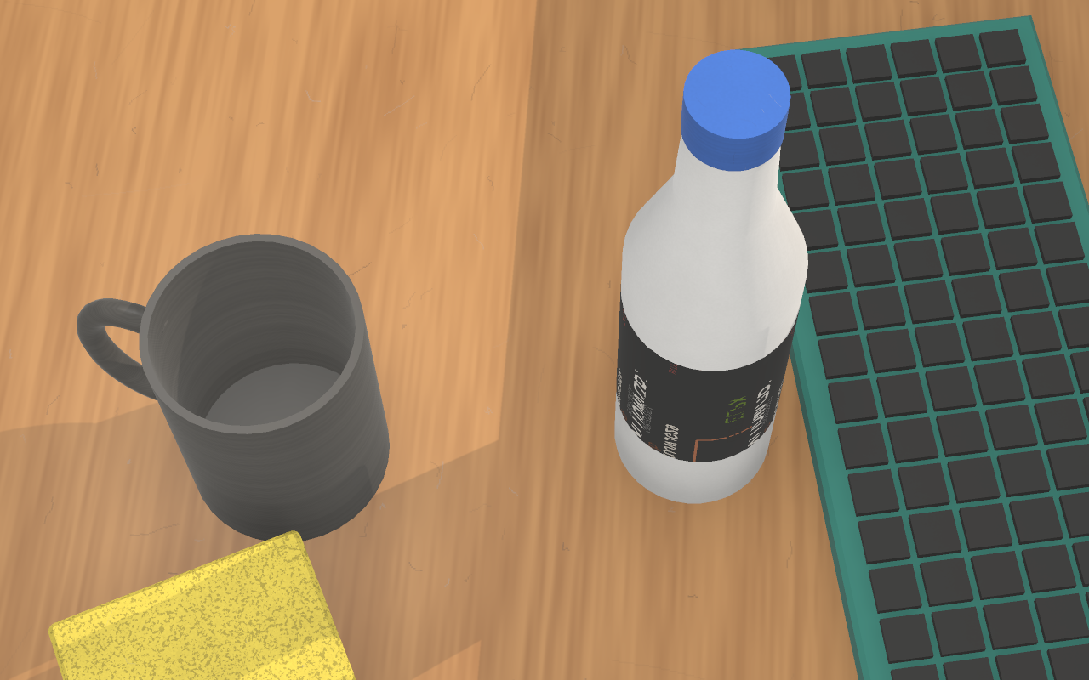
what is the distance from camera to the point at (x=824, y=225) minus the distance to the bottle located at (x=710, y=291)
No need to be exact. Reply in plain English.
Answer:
The point at (x=824, y=225) sits 17 cm further back.
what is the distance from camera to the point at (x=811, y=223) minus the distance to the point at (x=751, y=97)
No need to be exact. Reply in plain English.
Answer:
The point at (x=811, y=223) sits 23 cm further back.
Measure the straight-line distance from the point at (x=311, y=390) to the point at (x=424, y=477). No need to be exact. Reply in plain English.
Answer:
roughly 6 cm
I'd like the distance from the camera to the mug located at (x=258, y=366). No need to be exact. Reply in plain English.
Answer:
That's 75 cm.
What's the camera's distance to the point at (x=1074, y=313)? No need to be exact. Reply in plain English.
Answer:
Depth: 74 cm.
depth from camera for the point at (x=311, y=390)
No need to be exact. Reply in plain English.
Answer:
Approximately 75 cm.
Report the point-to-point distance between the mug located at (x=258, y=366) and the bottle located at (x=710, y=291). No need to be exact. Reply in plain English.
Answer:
Around 23 cm.
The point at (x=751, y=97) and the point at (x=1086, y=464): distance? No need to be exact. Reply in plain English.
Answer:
Around 26 cm, point to point.
